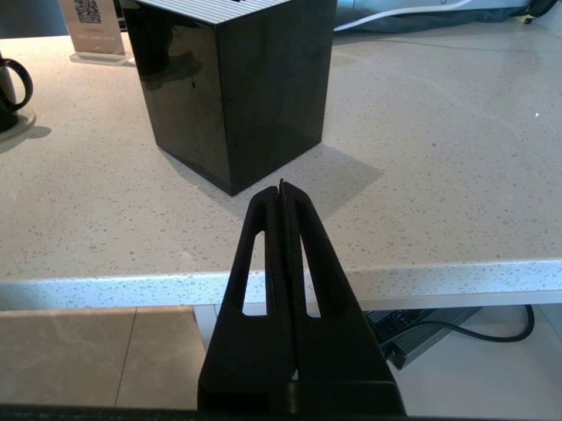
In camera coordinates, the spot at (506, 217) has a depth of 13 inches.
Between the spot at (28, 371) and the spot at (432, 144), the greater distance from the camera belongs to the spot at (28, 371).
The real-world distance between the spot at (506, 217) and the spot at (127, 290) is approximately 12 inches.
The camera is separated from the spot at (495, 280) by 12 inches.
Of the spot at (127, 290) and the spot at (185, 196), the more remote from the camera is the spot at (185, 196).
The spot at (110, 380) lies at roughly 41 inches from the camera.
